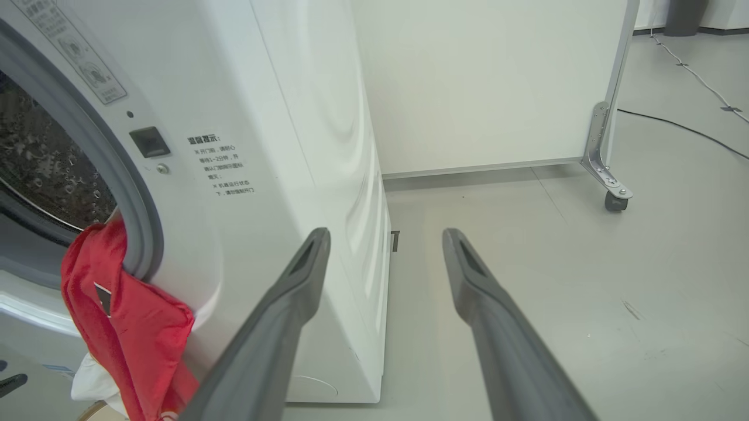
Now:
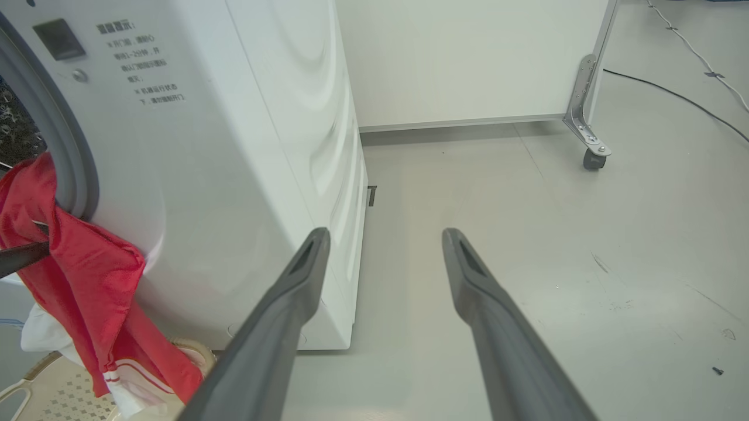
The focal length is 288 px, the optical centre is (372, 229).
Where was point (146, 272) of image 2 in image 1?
[195, 328]
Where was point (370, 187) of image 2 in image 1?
[393, 232]
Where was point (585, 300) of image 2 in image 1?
[620, 350]
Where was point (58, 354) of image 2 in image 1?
[103, 403]
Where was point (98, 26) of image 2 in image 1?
[189, 138]
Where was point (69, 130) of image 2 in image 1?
[146, 210]
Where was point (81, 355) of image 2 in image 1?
[126, 406]
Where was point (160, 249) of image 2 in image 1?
[213, 306]
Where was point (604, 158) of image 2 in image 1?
[625, 200]
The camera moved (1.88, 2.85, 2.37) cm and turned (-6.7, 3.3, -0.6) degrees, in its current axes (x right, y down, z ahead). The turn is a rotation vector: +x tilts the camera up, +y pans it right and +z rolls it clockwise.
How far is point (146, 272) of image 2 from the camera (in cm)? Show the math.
Match in image 1: (195, 328)
Lens distortion: small
Without the rotation = (195, 328) rotated by (6.7, -3.3, 0.6) degrees = (177, 293)
Disparity in x = 177 - 146 = 31 px
Pixels from centre = 177 - 372 = -195 px
Depth = (focal length * move right - pixels from centre * move ahead) / disparity = (288 * 1.88 - (-195) * 2.37) / 31 = (541.44 - (-462.15)) / 31 = 1003.59 / 31 = 32.4 cm
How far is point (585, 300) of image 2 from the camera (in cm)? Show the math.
Match in image 1: (620, 350)
Lens distortion: too large to triangulate
Estimated depth ≈ 51.7 cm
